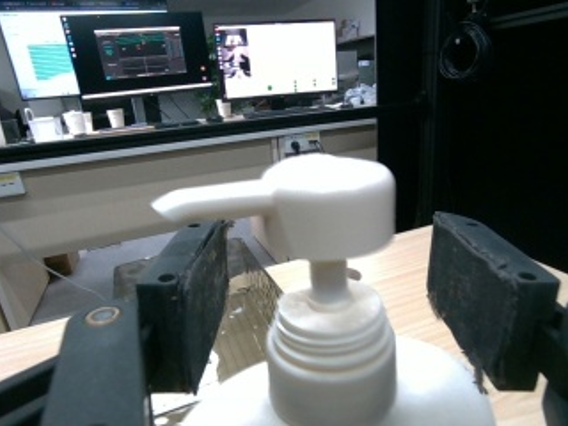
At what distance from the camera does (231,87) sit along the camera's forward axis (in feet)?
5.938

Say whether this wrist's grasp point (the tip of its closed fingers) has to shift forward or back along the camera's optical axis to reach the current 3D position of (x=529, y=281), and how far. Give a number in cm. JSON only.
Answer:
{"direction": "back", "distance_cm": 4.8}

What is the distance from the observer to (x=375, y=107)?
50.99 inches

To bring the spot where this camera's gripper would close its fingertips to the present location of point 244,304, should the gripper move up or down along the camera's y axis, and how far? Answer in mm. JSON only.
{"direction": "down", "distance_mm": 103}

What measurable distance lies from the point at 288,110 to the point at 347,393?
1862mm

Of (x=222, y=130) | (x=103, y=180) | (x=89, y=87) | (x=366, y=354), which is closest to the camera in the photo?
(x=366, y=354)

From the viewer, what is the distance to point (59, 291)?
1.937 meters

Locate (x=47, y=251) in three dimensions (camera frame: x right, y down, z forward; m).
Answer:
(-0.922, 0.149, 1.531)

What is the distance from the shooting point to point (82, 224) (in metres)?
1.536

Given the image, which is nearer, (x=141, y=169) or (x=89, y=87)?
(x=141, y=169)

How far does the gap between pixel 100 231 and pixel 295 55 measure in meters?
1.166

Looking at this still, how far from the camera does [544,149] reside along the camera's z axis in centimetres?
108.9

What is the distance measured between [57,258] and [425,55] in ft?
6.536

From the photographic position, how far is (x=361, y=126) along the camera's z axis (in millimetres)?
1758

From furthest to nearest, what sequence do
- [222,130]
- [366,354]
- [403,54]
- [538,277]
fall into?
[403,54]
[222,130]
[366,354]
[538,277]

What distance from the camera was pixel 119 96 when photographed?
1773 millimetres

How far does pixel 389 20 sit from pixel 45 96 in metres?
3.587

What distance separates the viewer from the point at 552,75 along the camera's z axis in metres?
1.018

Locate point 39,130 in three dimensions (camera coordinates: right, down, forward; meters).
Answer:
(-0.945, -0.320, 1.526)

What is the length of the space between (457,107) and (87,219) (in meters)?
1.444

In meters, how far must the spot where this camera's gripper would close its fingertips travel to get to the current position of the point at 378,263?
0.486

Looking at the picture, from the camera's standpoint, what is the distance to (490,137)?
4.043ft

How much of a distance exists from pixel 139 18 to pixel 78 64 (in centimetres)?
32.7

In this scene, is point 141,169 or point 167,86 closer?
point 141,169

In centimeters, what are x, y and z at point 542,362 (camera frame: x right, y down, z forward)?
(4.6, 2.7, 6.6)

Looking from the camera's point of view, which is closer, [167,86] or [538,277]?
[538,277]

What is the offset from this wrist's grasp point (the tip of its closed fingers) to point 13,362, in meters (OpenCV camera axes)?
(-0.308, 0.155, 0.314)
